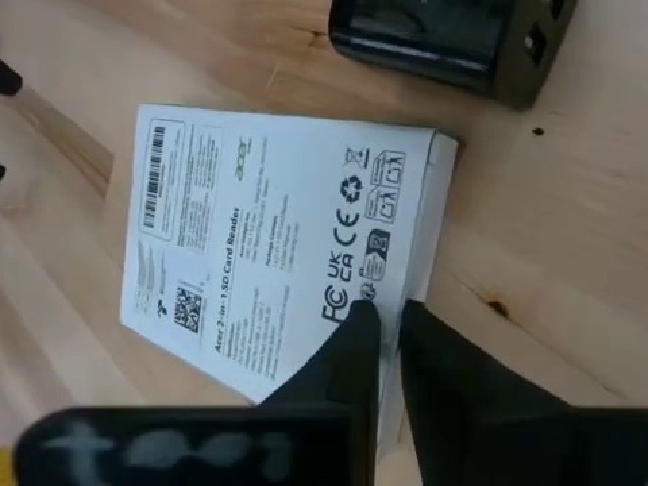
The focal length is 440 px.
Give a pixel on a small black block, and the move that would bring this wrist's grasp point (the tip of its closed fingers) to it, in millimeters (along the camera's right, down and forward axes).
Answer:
[452, 34], offset (6, -58, -30)

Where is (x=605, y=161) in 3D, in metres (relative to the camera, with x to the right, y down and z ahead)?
(0.055, -0.016, 0.082)

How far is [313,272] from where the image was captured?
112 millimetres

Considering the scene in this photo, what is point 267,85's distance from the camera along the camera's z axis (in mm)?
141

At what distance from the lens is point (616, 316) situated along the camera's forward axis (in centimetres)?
8.2

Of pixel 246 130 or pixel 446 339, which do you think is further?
pixel 246 130

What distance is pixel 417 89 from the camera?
0.106m

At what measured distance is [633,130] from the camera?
7.9 centimetres

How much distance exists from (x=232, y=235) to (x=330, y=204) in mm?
35

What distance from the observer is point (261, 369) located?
0.403ft

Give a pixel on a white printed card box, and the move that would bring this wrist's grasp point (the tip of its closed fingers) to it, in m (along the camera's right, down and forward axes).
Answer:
(272, 230), offset (-0.032, -0.024, 0.013)

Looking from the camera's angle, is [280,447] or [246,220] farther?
[246,220]

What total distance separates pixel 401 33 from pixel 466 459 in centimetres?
7.5

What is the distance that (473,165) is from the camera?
0.324 ft

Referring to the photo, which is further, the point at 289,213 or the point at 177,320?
the point at 177,320

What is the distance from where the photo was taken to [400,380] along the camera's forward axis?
101mm

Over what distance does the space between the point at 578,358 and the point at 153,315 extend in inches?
5.14

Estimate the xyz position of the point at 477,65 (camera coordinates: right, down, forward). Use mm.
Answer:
(28, -32, 77)

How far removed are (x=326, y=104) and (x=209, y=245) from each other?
0.055 metres
